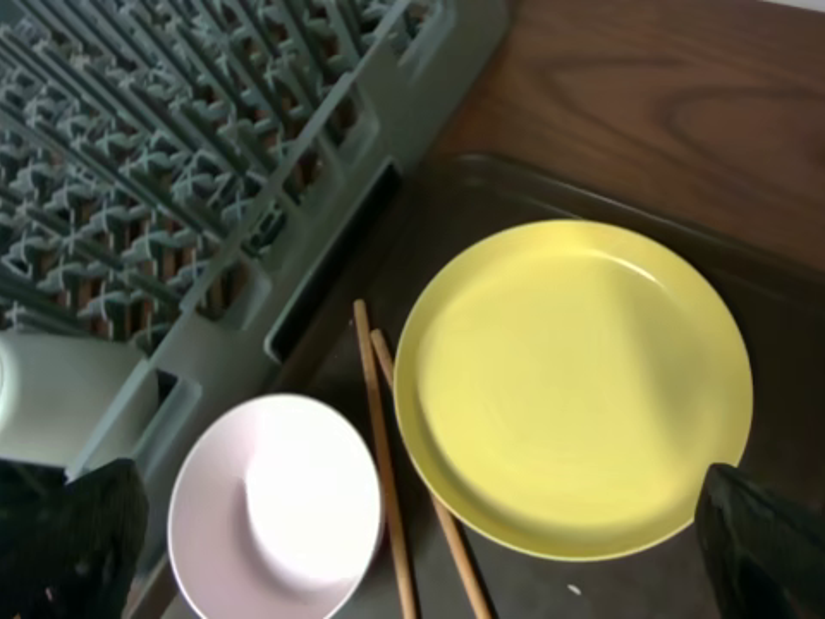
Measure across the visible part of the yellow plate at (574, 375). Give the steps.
True size ≈ 18.6 cm
Edge pixels: (466, 523), (675, 254)
Apparent size = √((675 - 466)² + (523 - 254)²) = 341 px
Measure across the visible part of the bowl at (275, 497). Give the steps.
True size ≈ 11.3 cm
Edge pixels: (171, 507), (380, 507)
Apparent size = 380 - 171 = 209 px
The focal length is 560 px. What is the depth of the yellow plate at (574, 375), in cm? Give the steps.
Depth = focal length × true size / apparent size = 560 × 18.6 / 341 = 30.5 cm
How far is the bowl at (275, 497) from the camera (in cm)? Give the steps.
Depth = focal length × true size / apparent size = 560 × 11.3 / 209 = 30.3 cm
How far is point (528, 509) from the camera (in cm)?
29.6
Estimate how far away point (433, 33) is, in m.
0.361
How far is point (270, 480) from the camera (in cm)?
33.7
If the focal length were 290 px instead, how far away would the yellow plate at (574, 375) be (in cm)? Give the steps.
Depth = focal length × true size / apparent size = 290 × 18.6 / 341 = 15.8 cm
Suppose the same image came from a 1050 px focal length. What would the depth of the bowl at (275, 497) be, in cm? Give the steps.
Depth = focal length × true size / apparent size = 1050 × 11.3 / 209 = 56.8 cm
